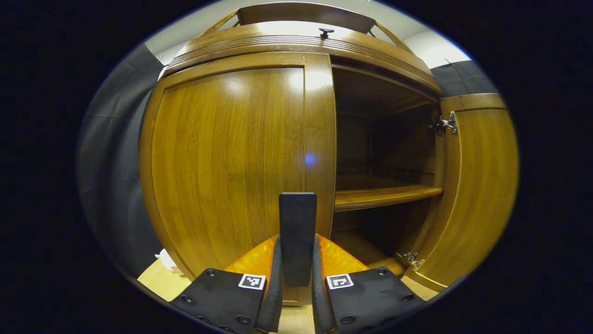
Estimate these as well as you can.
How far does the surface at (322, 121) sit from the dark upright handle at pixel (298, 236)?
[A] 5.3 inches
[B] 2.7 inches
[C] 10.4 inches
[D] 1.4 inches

[A]

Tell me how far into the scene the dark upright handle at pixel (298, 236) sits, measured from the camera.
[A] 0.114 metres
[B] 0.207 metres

[A]

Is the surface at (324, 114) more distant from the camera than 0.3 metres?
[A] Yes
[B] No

[B]

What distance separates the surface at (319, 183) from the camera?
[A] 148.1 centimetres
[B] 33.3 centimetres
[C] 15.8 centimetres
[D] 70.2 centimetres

[C]

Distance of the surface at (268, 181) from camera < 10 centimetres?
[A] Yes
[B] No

[B]

